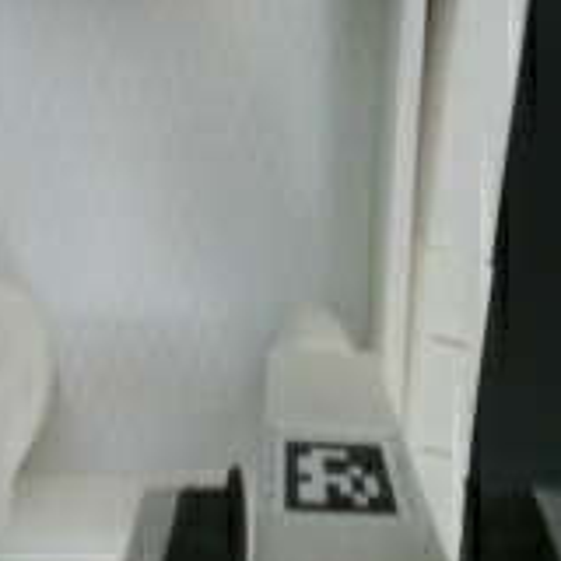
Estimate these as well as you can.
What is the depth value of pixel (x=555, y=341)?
19.8 centimetres.
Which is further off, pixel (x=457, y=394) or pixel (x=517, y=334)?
Pixel (x=517, y=334).
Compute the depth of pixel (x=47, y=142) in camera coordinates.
18.3 centimetres.
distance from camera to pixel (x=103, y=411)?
19.4 centimetres.
